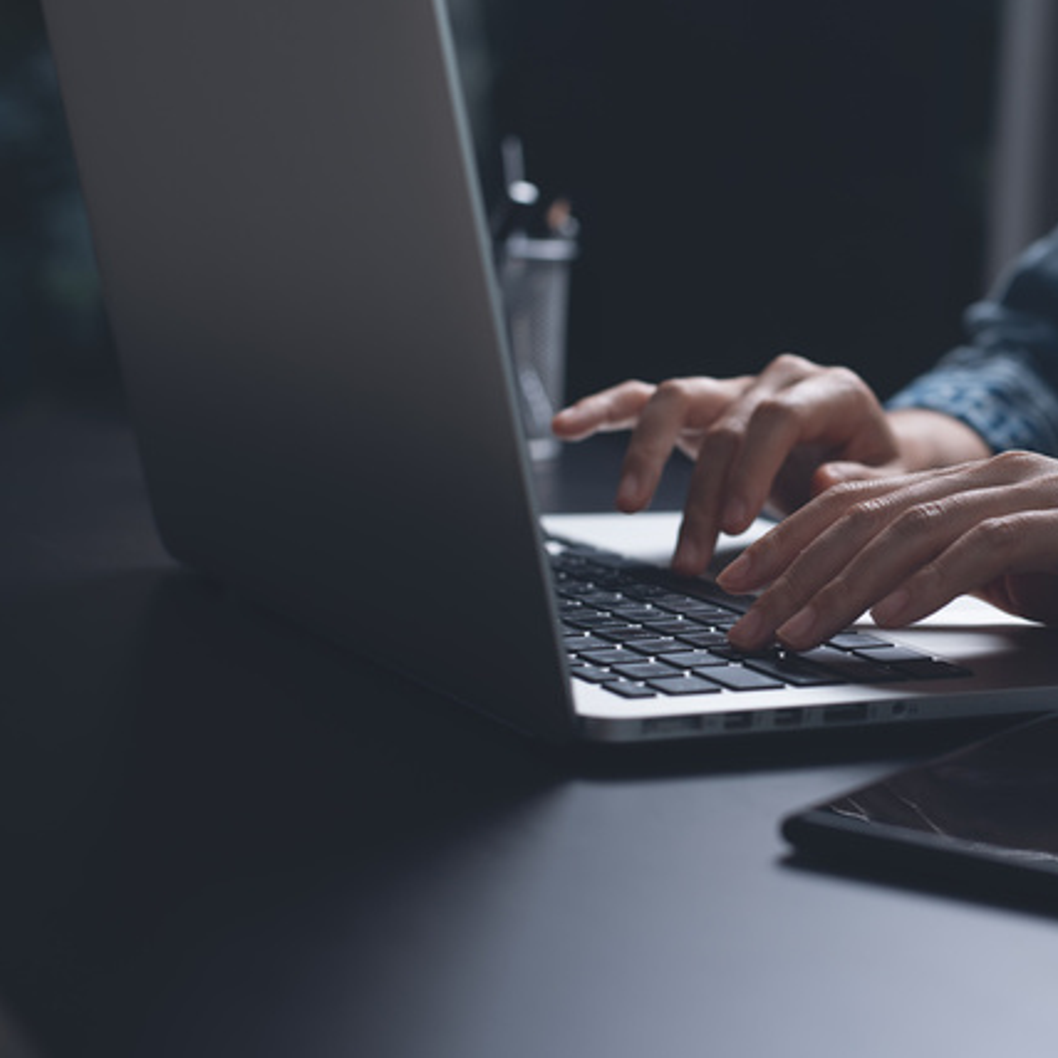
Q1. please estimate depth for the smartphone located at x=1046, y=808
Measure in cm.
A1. 57.6

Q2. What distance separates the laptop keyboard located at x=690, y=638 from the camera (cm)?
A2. 70.2

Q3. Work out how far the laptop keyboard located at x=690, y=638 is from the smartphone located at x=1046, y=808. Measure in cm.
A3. 15.7

